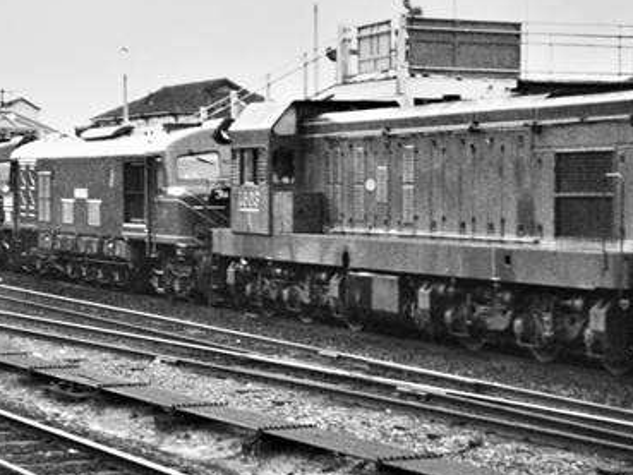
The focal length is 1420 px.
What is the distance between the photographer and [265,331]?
71.7 ft

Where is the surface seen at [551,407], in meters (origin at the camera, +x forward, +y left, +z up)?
(14.52, -2.36, -1.72)

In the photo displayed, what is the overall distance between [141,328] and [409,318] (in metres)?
4.34

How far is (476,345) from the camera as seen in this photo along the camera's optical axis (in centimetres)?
1949

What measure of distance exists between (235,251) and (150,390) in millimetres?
9444

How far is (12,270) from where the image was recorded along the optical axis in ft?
120

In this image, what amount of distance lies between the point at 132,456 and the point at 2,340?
30.5ft

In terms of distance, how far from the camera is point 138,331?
2158 centimetres

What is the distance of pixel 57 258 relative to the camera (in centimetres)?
3345

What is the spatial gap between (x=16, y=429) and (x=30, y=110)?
66296 millimetres

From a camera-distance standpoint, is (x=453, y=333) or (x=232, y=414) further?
(x=453, y=333)

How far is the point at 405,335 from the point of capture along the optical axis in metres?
21.8

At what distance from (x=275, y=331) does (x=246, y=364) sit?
4.06m

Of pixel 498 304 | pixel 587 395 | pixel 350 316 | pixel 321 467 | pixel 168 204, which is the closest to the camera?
pixel 321 467

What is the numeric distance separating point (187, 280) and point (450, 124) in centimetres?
908

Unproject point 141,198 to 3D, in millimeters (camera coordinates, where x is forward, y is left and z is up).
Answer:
(28331, 3501, 792)

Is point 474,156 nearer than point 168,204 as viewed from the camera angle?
Yes

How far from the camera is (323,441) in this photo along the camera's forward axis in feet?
39.6

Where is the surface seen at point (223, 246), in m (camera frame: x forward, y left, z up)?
(24.81, 1.62, -0.15)

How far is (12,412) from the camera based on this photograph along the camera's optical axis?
1443 centimetres

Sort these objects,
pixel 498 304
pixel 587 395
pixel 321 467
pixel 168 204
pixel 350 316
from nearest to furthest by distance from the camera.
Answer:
pixel 321 467, pixel 587 395, pixel 498 304, pixel 350 316, pixel 168 204

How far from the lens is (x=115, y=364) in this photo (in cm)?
1803

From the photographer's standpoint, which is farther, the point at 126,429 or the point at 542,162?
the point at 542,162
